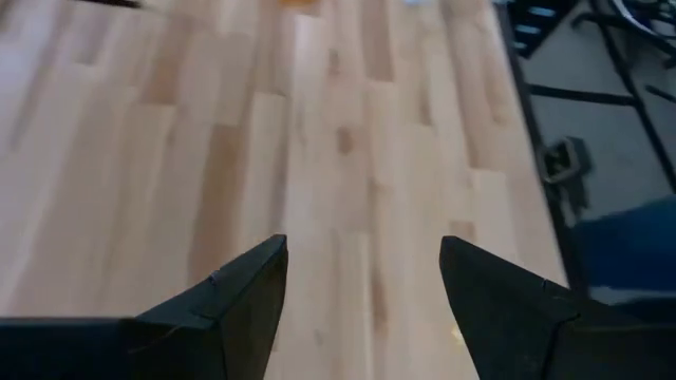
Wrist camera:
> distance from camera to the surface at 505,179 (centimetres)?
about 42.5cm
> distance from camera to the surface at 92,71 (centimetres)?
about 38.2cm
> distance from camera to the surface at 277,61 (centimetres)?
about 43.5cm
> distance from camera to the surface at 437,139 (centimetres)?
about 43.1cm
> distance from camera to the surface at 360,118 (centimetres)?
about 42.3cm
